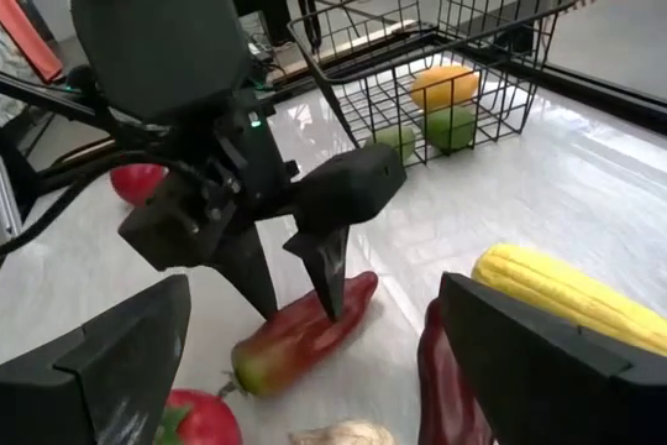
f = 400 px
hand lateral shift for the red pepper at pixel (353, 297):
4 centimeters to the right
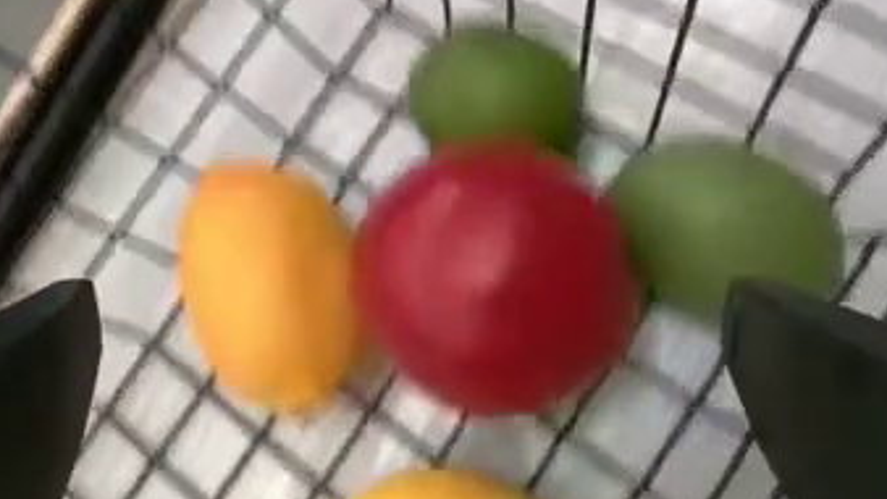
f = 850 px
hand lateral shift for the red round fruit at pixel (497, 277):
3 centimeters to the right
